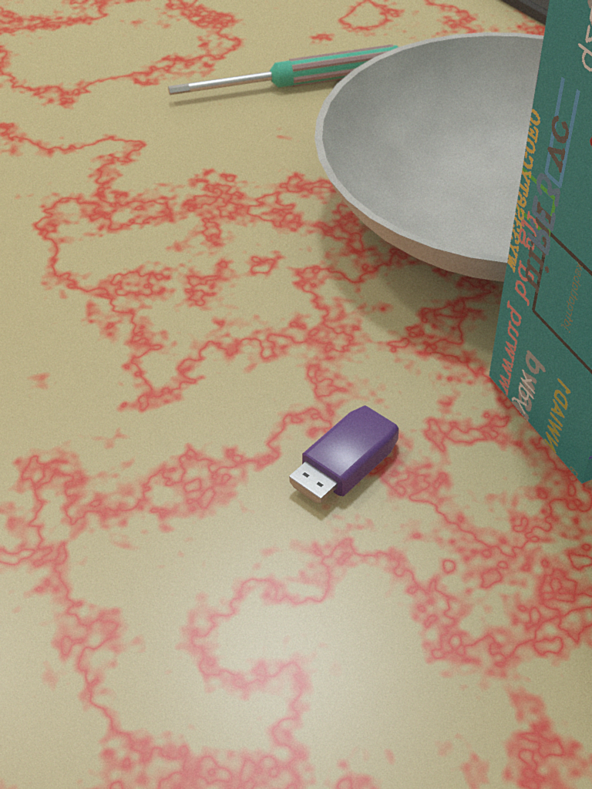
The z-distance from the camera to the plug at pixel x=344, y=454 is 0.378 m.
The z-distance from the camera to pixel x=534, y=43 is 0.508 m.
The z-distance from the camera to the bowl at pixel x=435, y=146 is 0.506 m.
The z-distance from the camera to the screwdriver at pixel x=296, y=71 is 0.544 m.
